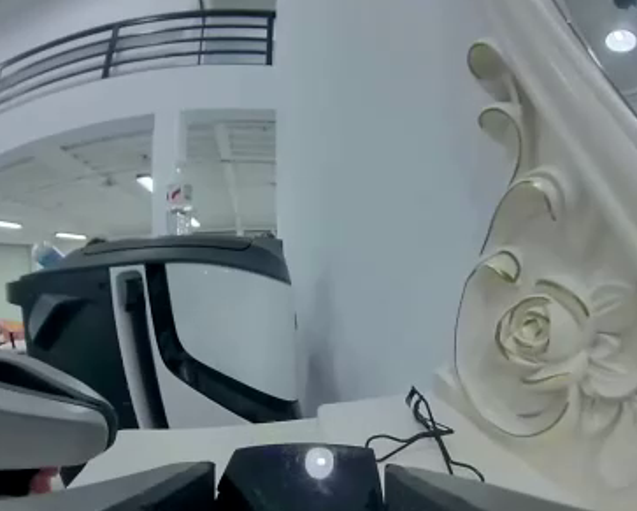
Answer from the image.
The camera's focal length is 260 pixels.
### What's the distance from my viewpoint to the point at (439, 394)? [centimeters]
22.6 centimeters

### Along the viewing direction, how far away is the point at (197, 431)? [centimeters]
29.3 centimeters

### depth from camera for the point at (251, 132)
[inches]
100.4 inches

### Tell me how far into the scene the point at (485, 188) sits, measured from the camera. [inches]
9.0 inches

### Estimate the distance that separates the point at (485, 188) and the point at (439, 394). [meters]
0.197 meters

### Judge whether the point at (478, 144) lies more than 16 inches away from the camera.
No

